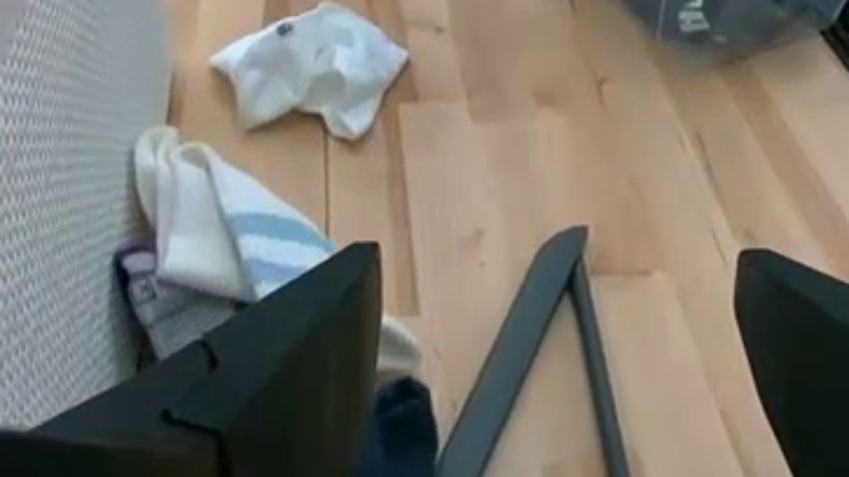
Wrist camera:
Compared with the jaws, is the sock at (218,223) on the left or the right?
left
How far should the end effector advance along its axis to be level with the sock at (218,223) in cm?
approximately 23.1 cm
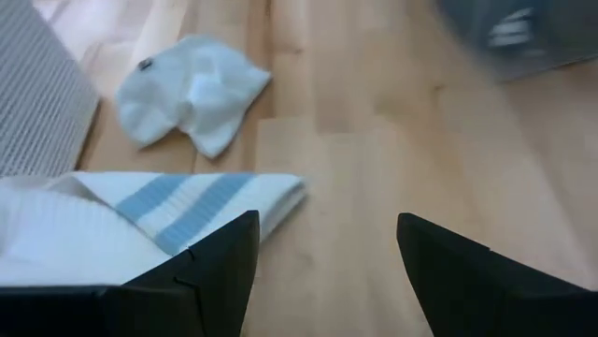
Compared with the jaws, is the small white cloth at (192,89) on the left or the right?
left
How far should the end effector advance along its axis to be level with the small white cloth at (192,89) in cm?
approximately 12.4 cm
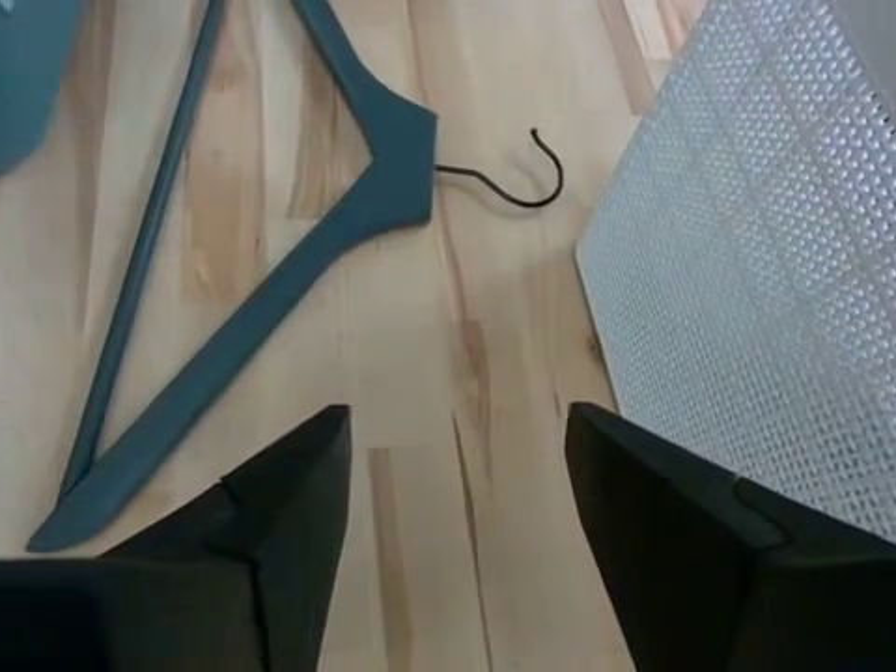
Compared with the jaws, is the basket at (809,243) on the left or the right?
right
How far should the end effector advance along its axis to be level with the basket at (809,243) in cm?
approximately 8.6 cm
